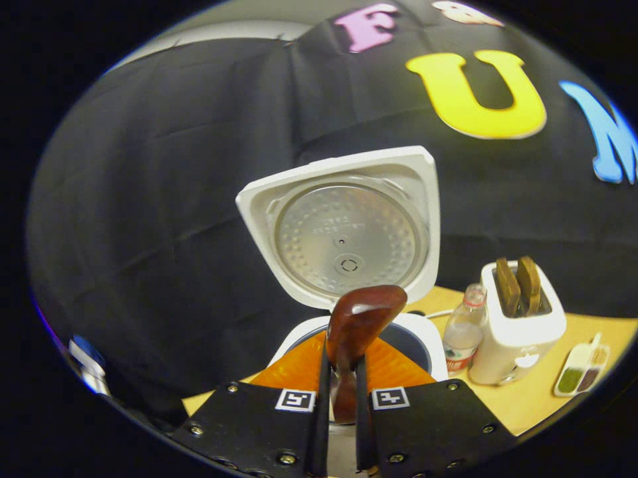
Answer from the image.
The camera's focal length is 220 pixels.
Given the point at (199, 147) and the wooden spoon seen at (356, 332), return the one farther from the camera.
point at (199, 147)
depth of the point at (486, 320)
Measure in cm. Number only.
19.4
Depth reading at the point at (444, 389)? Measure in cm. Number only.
5.4
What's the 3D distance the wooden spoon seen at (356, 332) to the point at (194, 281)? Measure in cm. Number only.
96.2
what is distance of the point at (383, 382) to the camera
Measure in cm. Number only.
7.6
